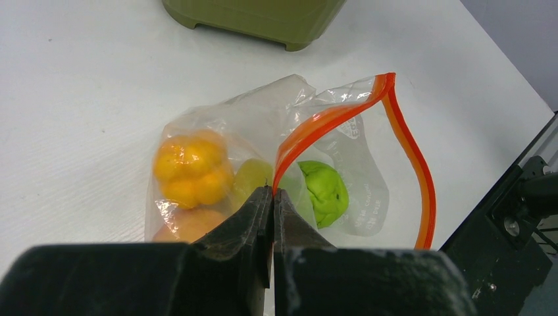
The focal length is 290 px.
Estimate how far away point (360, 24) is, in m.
0.492
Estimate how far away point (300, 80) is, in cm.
38.9
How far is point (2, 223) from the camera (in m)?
0.252
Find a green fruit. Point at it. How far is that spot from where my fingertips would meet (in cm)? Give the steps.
Where the fingertips would meet: pixel (273, 193), depth ≈ 14.9 cm
Green fruit: pixel (326, 187), depth ≈ 27.1 cm
Forward = object depth - fingertip depth = 27.1 - 14.9 = 12.2 cm
Right of the fingertips ≈ 4.6 cm
Down from the fingertips ≈ 0.9 cm
Distance = sqrt(forward^2 + right^2 + down^2) = sqrt(12.2^2 + 4.6^2 + 0.9^2) = 13.1 cm
